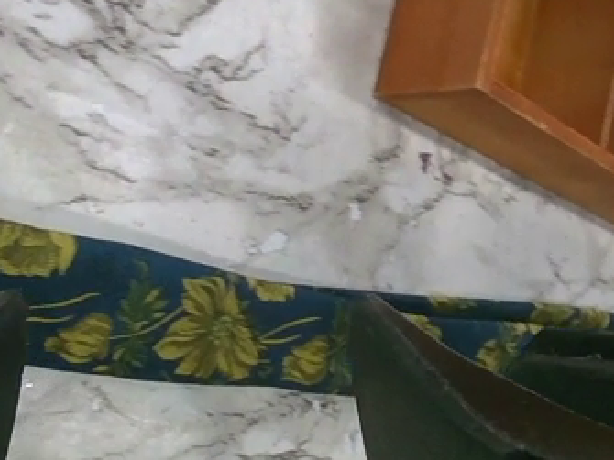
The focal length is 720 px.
From where this photo was taken, how far away is the point at (72,165) (inches)? Return JSON.
=> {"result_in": 8.2}
Quick one: depth of the point at (338,13) (inches)? Return JSON.
=> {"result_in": 10.7}
depth from camera for the point at (263,378)
Measure in inches. Return JSON.
=> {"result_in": 9.9}
Find the distance between the point at (186,338) and the camera. Measure in inches. Return JSON.
=> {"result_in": 8.8}
Please tell me the depth of the point at (132,422) as seen from the camera. Measure in inches. Return JSON.
=> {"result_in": 9.0}
How far from the point at (186,338) is the point at (477,112) (inches)? Return JSON.
=> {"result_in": 5.5}
Quick one: depth of the point at (178,369) (inches)? Return JSON.
=> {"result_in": 8.9}
